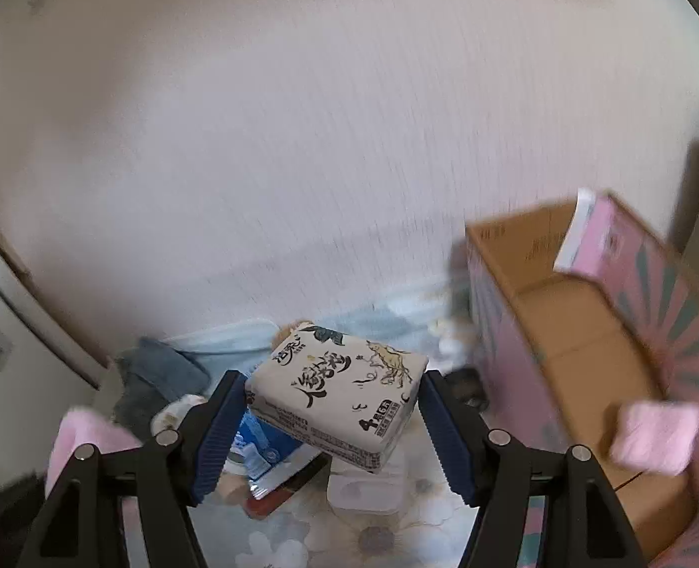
How far back from the lens is the point at [192, 460]?
Approximately 6.4 cm
Which is farther from the spot the photo was taken from, the point at [541, 372] or the point at [81, 219]?
The point at [81, 219]
Relative to the camera, is the point at [183, 225] farther off than the point at [131, 148]? Return a boolean.
True
Estimate depth: the point at [486, 479].
Approximately 6.4 cm
How far into the scene is the point at [551, 142], counting from the camera?
Approximately 17.6 cm
